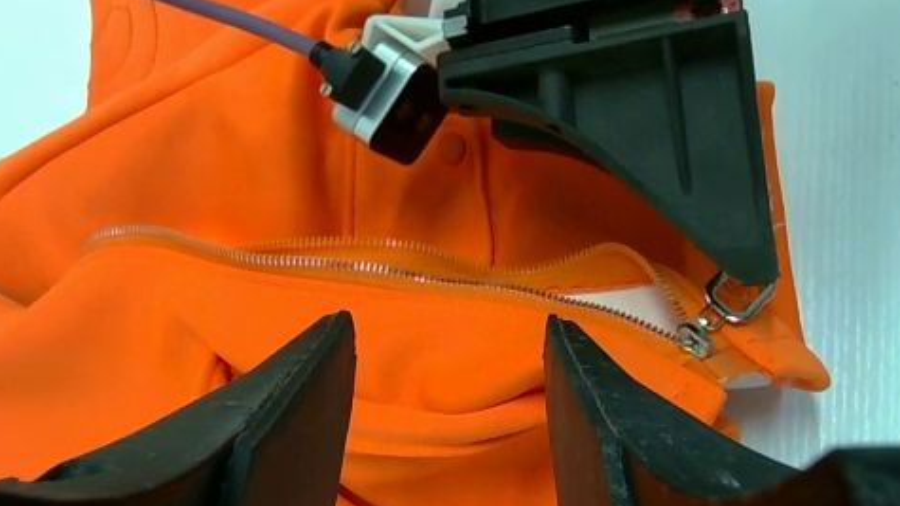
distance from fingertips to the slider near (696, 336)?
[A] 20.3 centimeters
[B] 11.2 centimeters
B
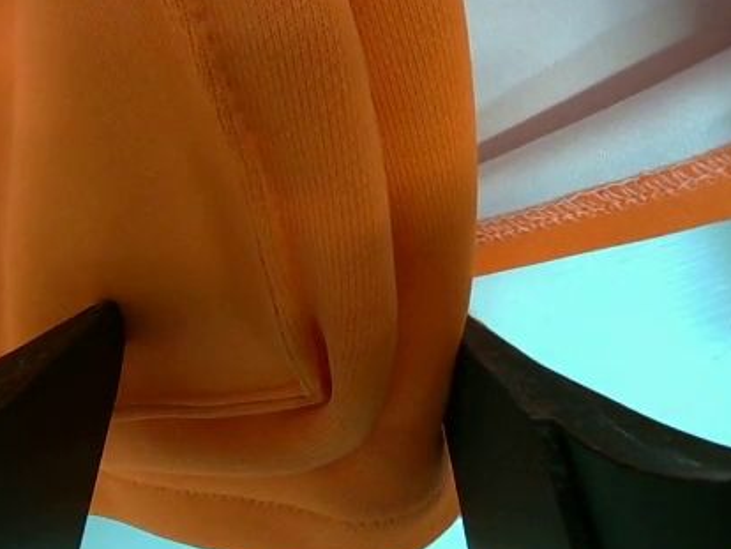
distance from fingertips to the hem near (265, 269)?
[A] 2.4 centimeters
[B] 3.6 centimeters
B
